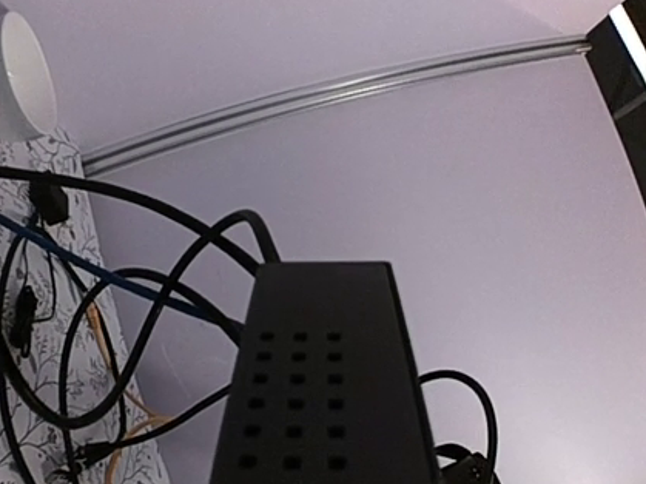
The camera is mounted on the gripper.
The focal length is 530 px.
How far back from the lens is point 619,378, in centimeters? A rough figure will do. Point 619,378 sits about 82 cm away.
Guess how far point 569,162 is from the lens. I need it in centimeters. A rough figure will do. About 89 cm from the camera.
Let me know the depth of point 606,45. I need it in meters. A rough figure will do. Estimated at 2.31 m.
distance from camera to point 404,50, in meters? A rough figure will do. Roughly 0.79 m.
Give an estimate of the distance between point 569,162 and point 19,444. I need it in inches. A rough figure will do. Looks like 37 in.
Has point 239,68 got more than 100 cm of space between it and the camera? nope
